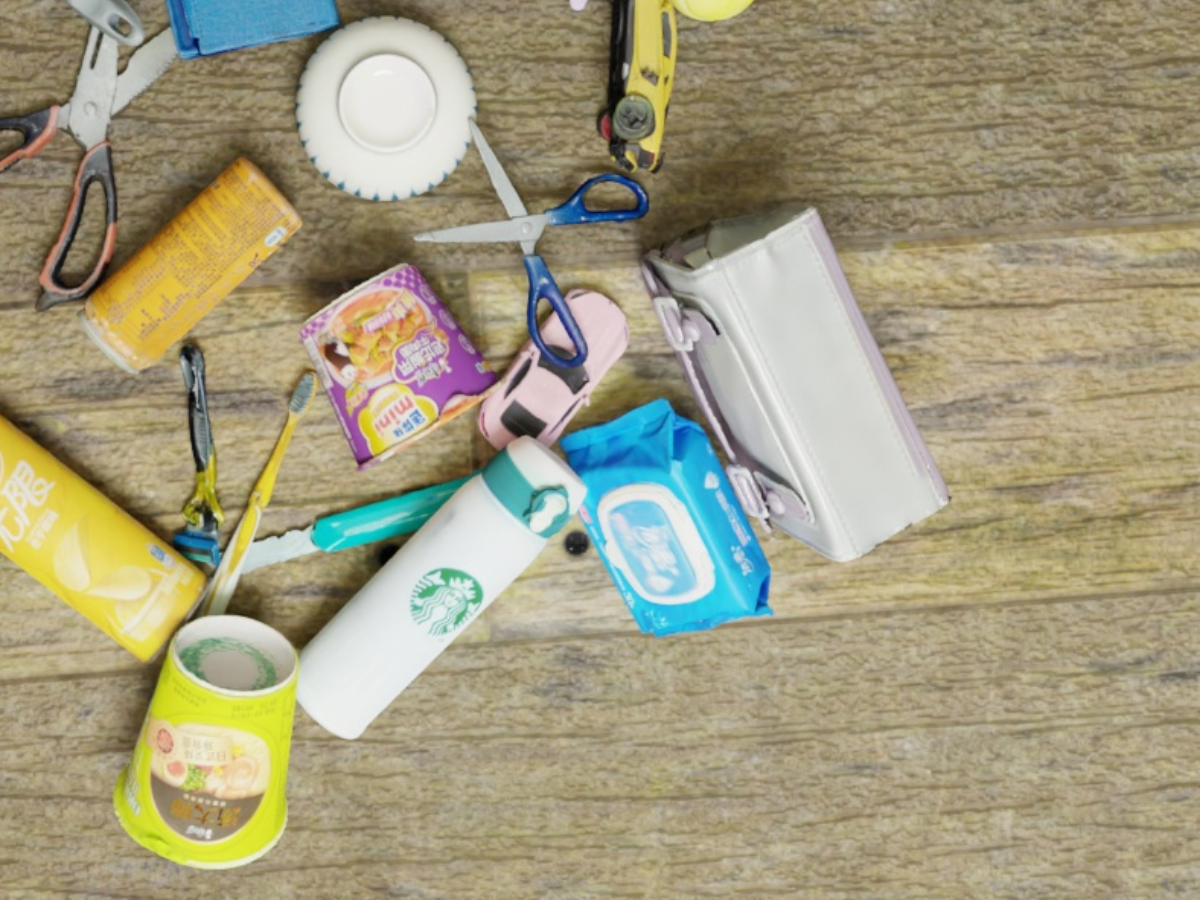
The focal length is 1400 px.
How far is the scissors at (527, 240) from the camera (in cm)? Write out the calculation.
Opposite edges: (622, 175), (543, 363)
True size across the view: about 12.8 cm
Size in the image = sqrt((622 - 543)^2 + (363 - 175)^2) = 204 px
Depth = focal length * true size / size in the image = 1400 * 12.8 / 204 = 87.8 cm
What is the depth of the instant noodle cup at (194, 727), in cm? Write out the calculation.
Opposite edges: (205, 616), (205, 869)
True size across the view: about 15.7 cm
Size in the image = 869 - 616 = 253 px
Depth = focal length * true size / size in the image = 1400 * 15.7 / 253 = 86.9 cm
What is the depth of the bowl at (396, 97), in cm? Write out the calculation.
Opposite edges: (385, 16), (385, 201)
True size across the view: about 11.5 cm
Size in the image = 201 - 16 = 185 px
Depth = focal length * true size / size in the image = 1400 * 11.5 / 185 = 87.0 cm
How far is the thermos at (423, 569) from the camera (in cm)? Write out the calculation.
Opposite edges: (559, 458), (310, 716)
True size across the view: about 22.7 cm
Size in the image = sqrt((559 - 310)^2 + (716 - 458)^2) = 359 px
Depth = focal length * true size / size in the image = 1400 * 22.7 / 359 = 88.5 cm
